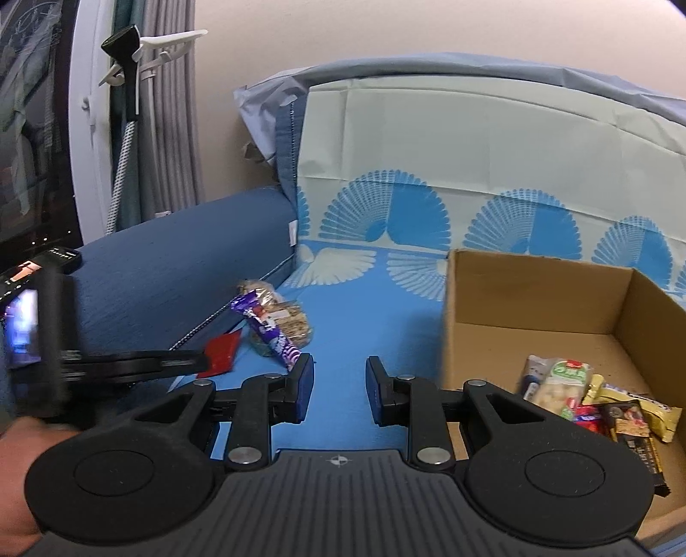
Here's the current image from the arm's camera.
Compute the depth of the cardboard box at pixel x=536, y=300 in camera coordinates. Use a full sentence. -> The camera sees the cardboard box at pixel x=536, y=300 at a depth of 35.6 centimetres.
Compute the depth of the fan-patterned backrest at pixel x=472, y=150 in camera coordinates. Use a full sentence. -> The camera sees the fan-patterned backrest at pixel x=472, y=150 at a depth of 56.5 centimetres.
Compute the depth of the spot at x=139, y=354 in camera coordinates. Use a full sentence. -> The camera sees the spot at x=139, y=354 at a depth of 18.1 centimetres.
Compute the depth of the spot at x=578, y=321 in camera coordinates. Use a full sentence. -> The camera sees the spot at x=578, y=321 at a depth of 34.5 centimetres.
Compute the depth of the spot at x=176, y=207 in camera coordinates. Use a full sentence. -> The camera sees the spot at x=176, y=207 at a depth of 89.2 centimetres.
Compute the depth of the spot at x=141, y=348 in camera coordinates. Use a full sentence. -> The camera sees the spot at x=141, y=348 at a depth of 30.0 centimetres.
